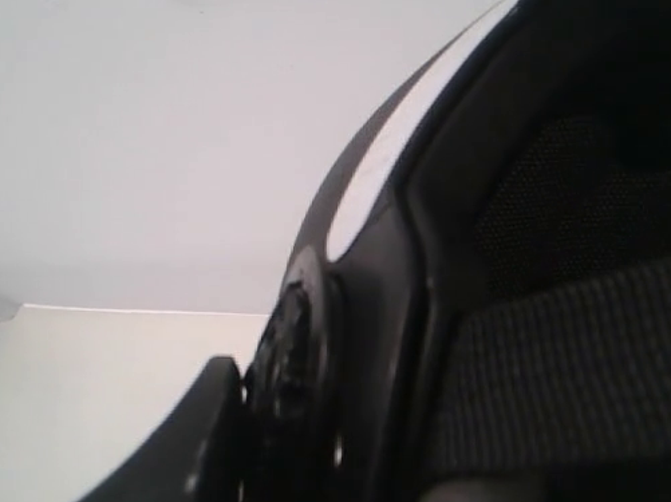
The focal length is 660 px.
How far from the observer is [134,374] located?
1276 mm

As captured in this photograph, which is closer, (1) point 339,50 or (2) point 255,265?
(1) point 339,50

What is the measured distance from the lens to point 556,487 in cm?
6.2

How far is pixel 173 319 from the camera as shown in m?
1.299

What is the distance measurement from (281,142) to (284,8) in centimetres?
19.1

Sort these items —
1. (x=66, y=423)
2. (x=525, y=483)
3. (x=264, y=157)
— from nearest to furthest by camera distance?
(x=525, y=483), (x=264, y=157), (x=66, y=423)

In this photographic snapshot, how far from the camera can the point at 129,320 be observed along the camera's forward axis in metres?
1.370

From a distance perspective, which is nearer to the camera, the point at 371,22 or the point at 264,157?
the point at 371,22

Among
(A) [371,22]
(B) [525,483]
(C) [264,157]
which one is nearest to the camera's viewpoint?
(B) [525,483]

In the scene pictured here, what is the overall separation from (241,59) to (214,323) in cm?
67.3

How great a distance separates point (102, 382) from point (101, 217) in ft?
1.331

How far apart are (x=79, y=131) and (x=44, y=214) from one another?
317 millimetres

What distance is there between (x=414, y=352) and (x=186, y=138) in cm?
77.1

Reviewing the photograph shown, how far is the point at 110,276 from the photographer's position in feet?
4.190

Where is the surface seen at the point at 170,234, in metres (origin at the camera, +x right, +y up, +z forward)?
(-0.262, 0.026, 1.043)

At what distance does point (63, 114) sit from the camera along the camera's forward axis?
0.842 m

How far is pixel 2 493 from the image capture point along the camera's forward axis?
1303 mm

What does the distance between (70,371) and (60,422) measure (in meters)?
0.113

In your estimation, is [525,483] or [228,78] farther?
[228,78]

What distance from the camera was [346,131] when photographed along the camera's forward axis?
0.700 metres

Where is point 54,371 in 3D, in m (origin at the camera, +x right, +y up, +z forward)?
(-0.605, -0.259, 1.421)

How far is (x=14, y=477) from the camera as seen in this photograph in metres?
1.310

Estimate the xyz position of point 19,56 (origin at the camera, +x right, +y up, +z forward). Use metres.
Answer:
(-0.372, 0.229, 0.765)
